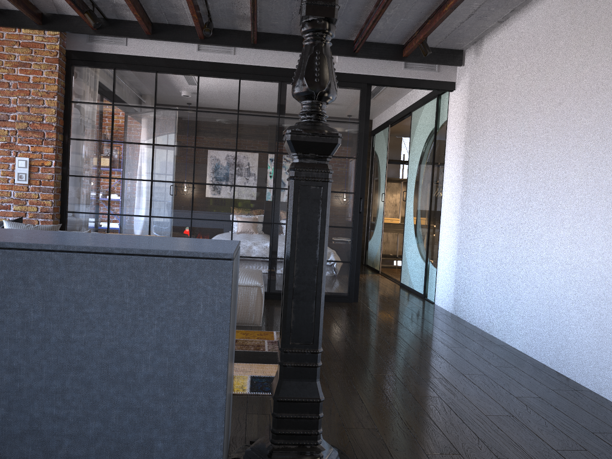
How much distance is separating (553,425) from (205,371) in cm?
188

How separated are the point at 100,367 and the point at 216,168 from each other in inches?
162

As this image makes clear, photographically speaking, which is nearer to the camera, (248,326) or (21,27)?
(248,326)

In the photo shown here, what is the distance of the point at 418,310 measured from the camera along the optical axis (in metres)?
5.53

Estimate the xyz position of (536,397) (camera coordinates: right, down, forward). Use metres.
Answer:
(1.31, 0.93, 3.01)

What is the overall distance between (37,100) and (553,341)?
16.5 feet

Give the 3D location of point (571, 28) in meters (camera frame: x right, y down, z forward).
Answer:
(1.81, -1.40, 3.62)

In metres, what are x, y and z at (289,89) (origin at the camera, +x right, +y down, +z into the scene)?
(-0.17, -1.52, 5.60)

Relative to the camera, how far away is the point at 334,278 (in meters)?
5.75

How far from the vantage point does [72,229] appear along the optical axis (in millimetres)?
5474

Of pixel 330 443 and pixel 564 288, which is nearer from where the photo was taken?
pixel 330 443

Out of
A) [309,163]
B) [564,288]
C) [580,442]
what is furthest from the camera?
[564,288]

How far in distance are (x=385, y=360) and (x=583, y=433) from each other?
1.33 m

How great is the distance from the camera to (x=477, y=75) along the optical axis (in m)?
5.17

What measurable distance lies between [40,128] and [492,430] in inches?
190

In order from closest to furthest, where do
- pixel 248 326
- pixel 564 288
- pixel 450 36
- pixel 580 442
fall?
pixel 580 442, pixel 564 288, pixel 248 326, pixel 450 36

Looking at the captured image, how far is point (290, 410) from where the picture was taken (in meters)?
1.95

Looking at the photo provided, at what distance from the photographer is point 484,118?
4947mm

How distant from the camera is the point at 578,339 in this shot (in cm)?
335

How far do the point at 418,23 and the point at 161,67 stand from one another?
8.53 ft

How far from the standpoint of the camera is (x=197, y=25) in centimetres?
486

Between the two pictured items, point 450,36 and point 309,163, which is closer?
point 309,163

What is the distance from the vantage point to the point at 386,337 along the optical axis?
13.9ft
